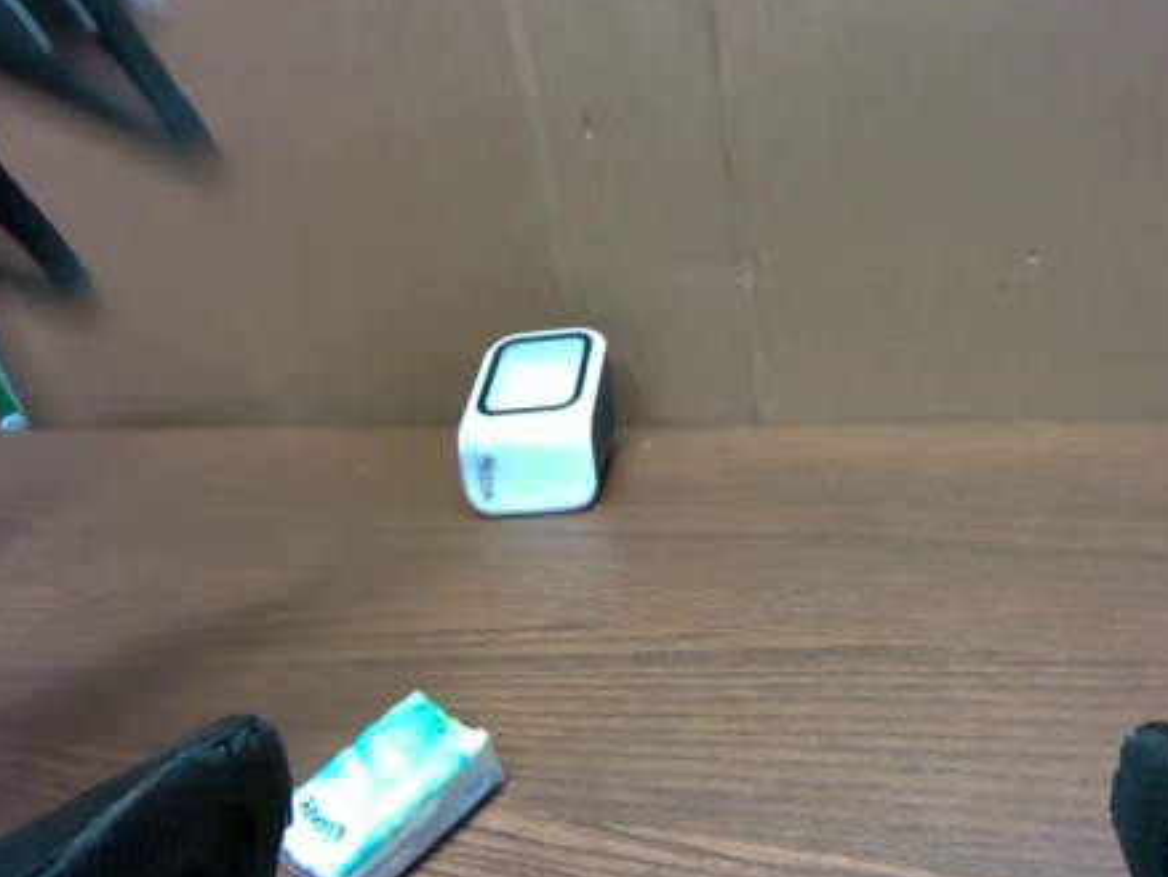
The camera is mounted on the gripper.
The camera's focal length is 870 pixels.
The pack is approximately 5.1 centimeters in width.
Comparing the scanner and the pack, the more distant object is the scanner.
